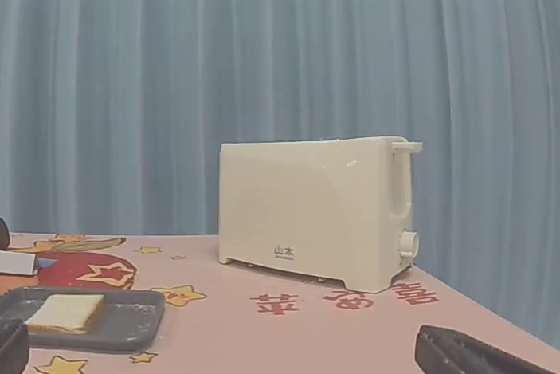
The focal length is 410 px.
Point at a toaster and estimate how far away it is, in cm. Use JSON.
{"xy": [323, 210], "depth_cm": 43.6}
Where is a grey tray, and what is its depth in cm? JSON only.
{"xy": [127, 320], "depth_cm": 34.2}
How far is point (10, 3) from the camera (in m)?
1.22
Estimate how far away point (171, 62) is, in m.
1.23
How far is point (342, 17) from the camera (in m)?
1.26
